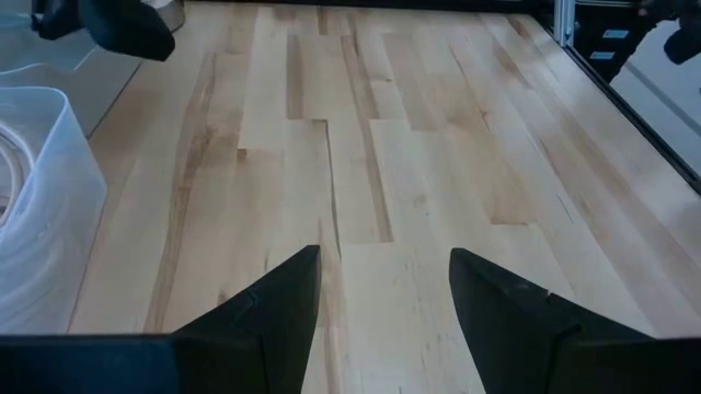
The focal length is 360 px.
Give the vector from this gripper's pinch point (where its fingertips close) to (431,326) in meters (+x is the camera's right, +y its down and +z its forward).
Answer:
(0.042, 0.066, 0.131)

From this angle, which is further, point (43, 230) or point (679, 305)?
point (679, 305)

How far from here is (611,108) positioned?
454mm

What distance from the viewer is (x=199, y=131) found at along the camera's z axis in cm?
34.8

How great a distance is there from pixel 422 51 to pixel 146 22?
1.163 feet

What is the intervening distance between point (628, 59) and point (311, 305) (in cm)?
88.1

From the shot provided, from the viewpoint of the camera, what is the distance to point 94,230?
264mm

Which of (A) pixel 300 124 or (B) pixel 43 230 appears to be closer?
(B) pixel 43 230

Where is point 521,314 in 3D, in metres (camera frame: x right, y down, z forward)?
(0.032, 0.022, 0.068)

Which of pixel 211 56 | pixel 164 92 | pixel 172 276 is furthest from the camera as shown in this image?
pixel 211 56

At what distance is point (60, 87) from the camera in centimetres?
28.3

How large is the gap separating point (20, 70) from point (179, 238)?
6.44 inches

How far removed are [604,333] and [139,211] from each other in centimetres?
30.6

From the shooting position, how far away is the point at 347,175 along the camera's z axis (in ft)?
1.061

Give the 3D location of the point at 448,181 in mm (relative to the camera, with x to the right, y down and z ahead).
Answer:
(89, -18, 331)

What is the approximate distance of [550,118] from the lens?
0.426 meters

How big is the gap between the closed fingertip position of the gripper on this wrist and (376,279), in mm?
155

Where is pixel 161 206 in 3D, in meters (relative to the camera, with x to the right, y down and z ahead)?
(-0.154, 0.004, 0.284)

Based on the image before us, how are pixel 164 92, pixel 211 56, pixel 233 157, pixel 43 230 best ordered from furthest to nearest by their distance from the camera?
pixel 211 56 → pixel 164 92 → pixel 233 157 → pixel 43 230

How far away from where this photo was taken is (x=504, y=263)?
27.7 centimetres

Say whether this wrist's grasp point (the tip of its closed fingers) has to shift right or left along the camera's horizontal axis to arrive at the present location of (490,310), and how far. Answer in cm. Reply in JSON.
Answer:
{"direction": "right", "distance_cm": 2.1}

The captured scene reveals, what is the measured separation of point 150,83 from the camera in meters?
0.392

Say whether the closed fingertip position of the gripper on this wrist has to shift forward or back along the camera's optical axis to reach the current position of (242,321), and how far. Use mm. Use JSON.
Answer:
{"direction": "back", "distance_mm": 47}

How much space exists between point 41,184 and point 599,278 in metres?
0.394

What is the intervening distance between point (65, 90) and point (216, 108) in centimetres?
12.6

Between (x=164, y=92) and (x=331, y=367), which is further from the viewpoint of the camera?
(x=164, y=92)

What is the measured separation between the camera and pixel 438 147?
36.7 centimetres
